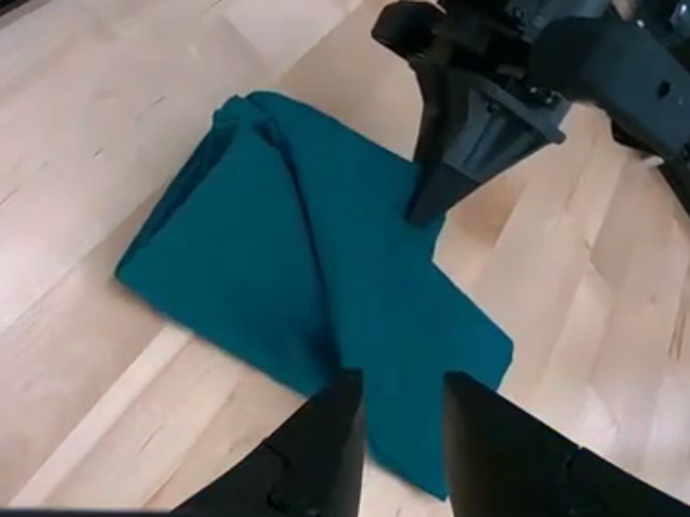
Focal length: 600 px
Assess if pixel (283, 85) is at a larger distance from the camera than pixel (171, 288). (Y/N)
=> Y
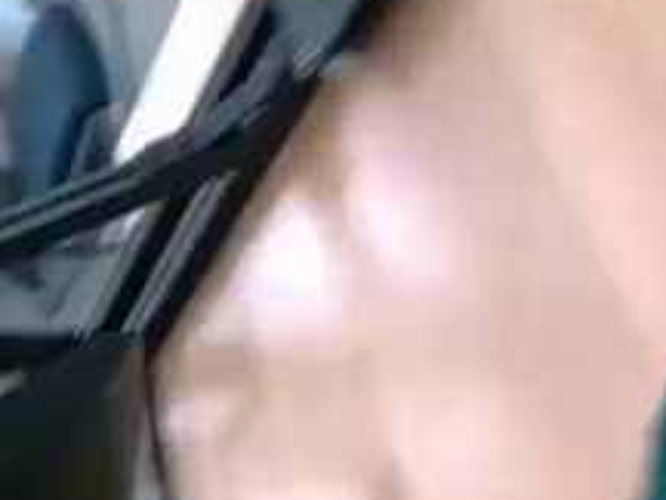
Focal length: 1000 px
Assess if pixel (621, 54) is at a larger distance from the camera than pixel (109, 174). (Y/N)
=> N
